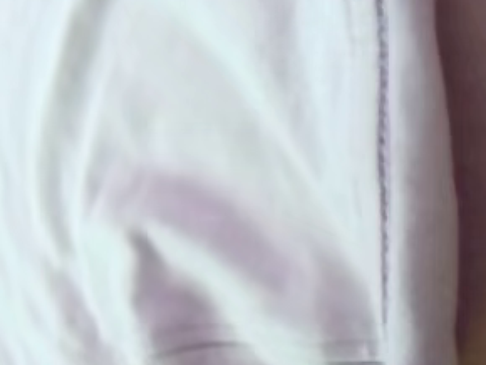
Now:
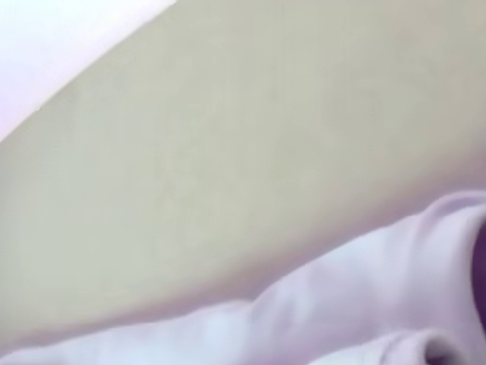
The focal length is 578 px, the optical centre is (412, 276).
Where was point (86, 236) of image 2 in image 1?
out of view
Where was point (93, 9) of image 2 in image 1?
out of view
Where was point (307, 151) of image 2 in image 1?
out of view
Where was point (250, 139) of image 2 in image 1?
out of view
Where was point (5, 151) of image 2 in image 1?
out of view
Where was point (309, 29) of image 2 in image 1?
out of view
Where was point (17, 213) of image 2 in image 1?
out of view
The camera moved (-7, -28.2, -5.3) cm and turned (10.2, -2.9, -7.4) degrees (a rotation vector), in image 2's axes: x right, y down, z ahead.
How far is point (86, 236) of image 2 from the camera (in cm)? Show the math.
In image 1: out of view, so can't triangulate
Estimated depth ≈ 29.4 cm
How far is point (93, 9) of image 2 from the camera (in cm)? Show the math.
In image 1: out of view, so can't triangulate
Estimated depth ≈ 26.7 cm
